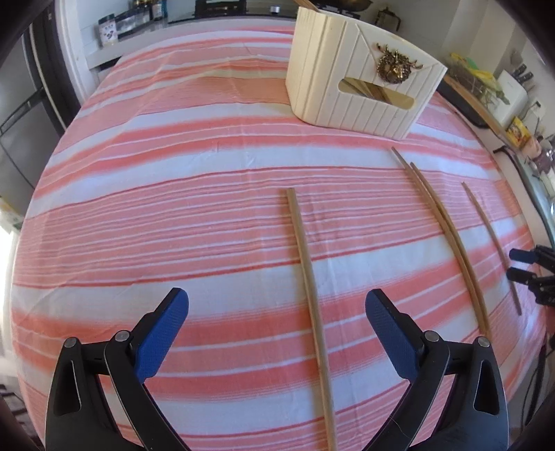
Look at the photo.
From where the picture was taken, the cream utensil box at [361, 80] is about 0.157 m away.
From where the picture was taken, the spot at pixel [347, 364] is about 0.113 m away.
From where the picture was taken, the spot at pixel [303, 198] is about 0.165 m away.
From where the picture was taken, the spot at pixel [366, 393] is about 0.103 m away.
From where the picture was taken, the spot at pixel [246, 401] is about 0.096 m away.
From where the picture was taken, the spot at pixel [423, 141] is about 0.241 m away.
